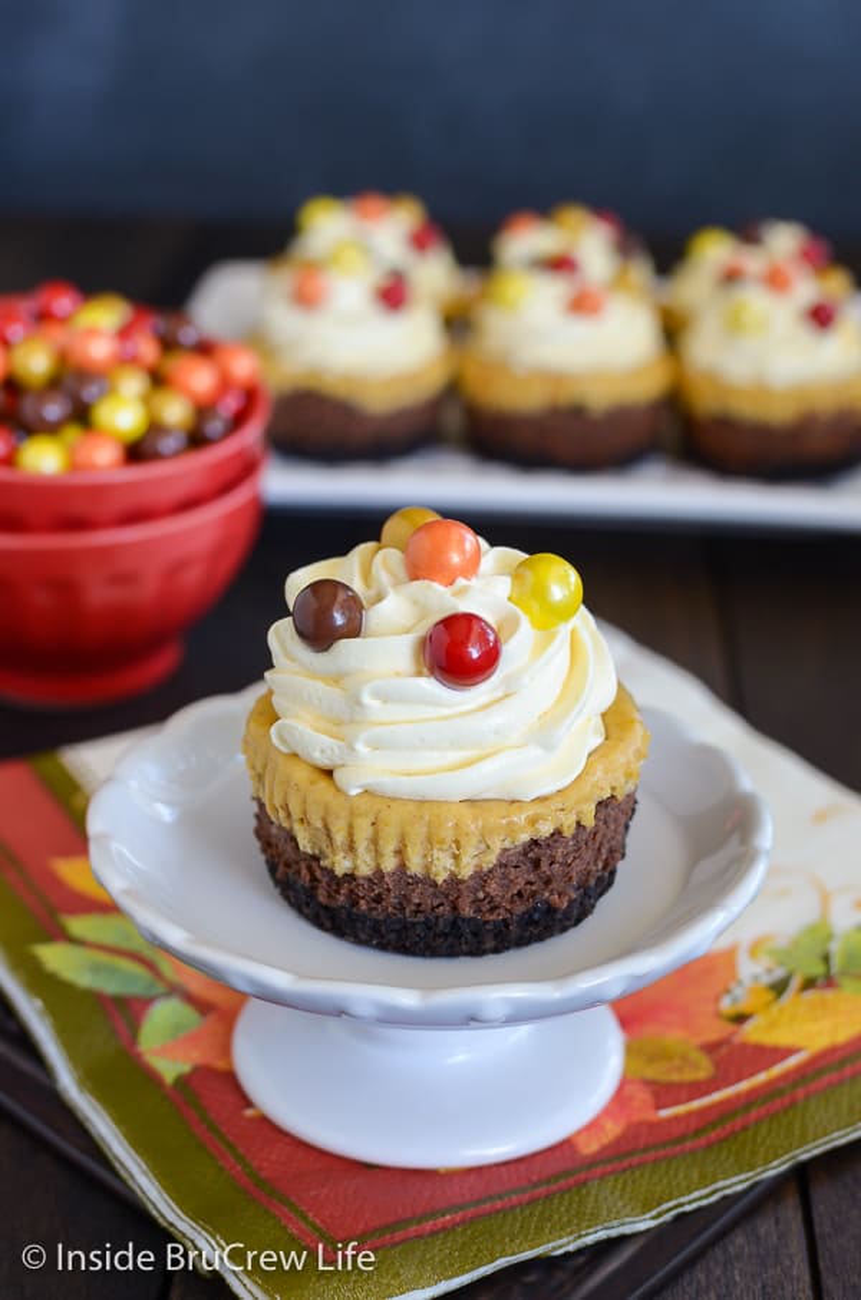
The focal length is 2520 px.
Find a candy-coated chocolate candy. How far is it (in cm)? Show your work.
Position in the image: (461, 650)
Edges: (425, 666), (497, 634)
Size in pixels = √((497 − 425)² + (666 − 634)²) = 79 px
Real size ≈ 1.3 cm
Distance from the camera = focal length × real size ÷ size in pixels = 2520 × 1.3 ÷ 79 = 41.5 cm
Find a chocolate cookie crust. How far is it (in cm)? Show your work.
Position in the image: (457, 901)
Edges: (287, 901), (614, 875)
Size in pixels = √((614 − 287)² + (901 − 875)²) = 328 px
Real size ≈ 5.6 cm
Distance from the camera = focal length × real size ÷ size in pixels = 2520 × 5.6 ÷ 328 = 43.0 cm
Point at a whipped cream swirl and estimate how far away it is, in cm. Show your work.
Position in the image: (425, 716)
Edges: (273, 667), (606, 708)
Size in pixels = √((606 − 273)² + (708 − 667)²) = 336 px
Real size ≈ 5.6 cm
Distance from the camera = focal length × real size ÷ size in pixels = 2520 × 5.6 ÷ 336 = 42.0 cm
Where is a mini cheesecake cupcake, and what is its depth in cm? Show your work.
Position in the image: (442, 745)
Edges: (412, 508), (468, 952)
Size in pixels = √((468 − 412)² + (952 − 508)²) = 448 px
Real size ≈ 7.5 cm
Distance from the camera = focal length × real size ÷ size in pixels = 2520 × 7.5 ÷ 448 = 42.2 cm
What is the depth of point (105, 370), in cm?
56.5
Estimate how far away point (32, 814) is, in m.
0.527
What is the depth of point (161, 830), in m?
0.450
